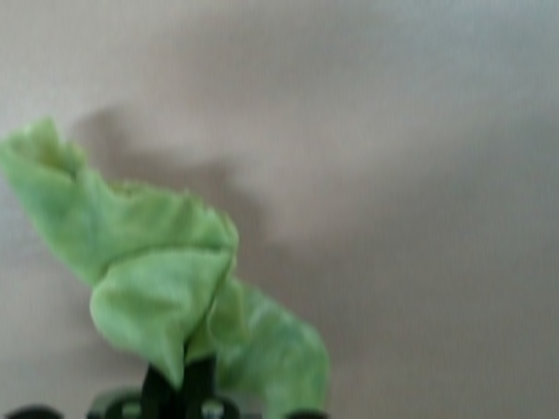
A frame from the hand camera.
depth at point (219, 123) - 16.0 cm
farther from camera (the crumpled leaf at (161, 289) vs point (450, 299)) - point (450, 299)
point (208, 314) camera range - 14.2 cm
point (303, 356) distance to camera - 15.6 cm
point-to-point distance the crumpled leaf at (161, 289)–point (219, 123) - 5.4 cm
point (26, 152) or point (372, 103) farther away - point (372, 103)
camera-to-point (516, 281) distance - 18.1 cm
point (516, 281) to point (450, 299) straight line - 2.2 cm
